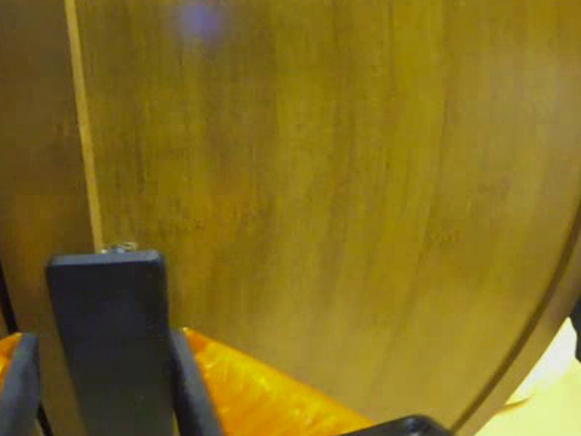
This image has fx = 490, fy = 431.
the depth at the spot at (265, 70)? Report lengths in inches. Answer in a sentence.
The distance between the lens and the spot at (265, 70) is 4.9 inches.
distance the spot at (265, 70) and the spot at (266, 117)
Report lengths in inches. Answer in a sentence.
The estimated distance from the spot at (266, 117) to the spot at (265, 70) is 0.6 inches.
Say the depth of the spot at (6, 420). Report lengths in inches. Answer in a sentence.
The spot at (6, 420) appears at a camera distance of 3.3 inches.
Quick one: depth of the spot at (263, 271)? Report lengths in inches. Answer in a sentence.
From the viewpoint of this photo, the spot at (263, 271) is 6.2 inches away.
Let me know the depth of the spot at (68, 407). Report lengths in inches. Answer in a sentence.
The estimated depth of the spot at (68, 407) from the camera is 6.6 inches.
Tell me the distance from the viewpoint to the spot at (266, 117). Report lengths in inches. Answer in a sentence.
From the lens, the spot at (266, 117) is about 5.1 inches away.
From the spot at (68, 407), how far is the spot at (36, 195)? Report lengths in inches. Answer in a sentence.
The 3D distance between the spot at (68, 407) and the spot at (36, 195) comes to 4.3 inches.
